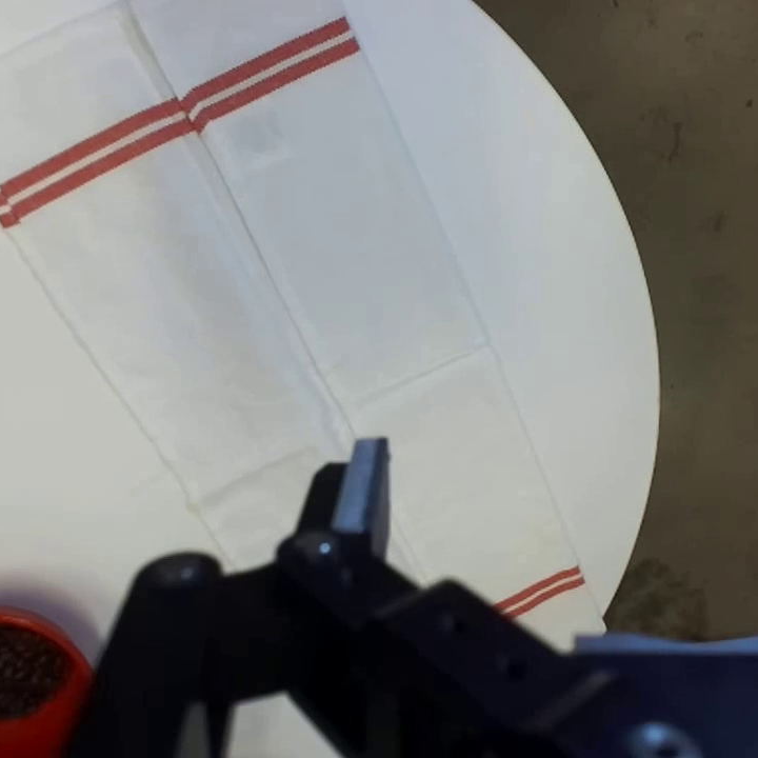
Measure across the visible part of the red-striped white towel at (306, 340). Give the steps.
Actual span ~ 26.8 cm
Edge pixels: (140, 421), (456, 268)
Apparent span = sqrt((456 - 140)**2 + (421 - 268)**2) = 351 px
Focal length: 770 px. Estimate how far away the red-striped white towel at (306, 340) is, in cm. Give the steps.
Depth = focal length * actual span / apparent span = 770 * 26.8 / 351 = 58.8 cm
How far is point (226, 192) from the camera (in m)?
0.549
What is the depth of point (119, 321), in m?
0.560
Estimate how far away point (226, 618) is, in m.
0.102
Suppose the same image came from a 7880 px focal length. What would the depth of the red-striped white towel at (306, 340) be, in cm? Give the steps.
Depth = focal length * actual span / apparent span = 7880 * 26.8 / 351 = 601.7 cm
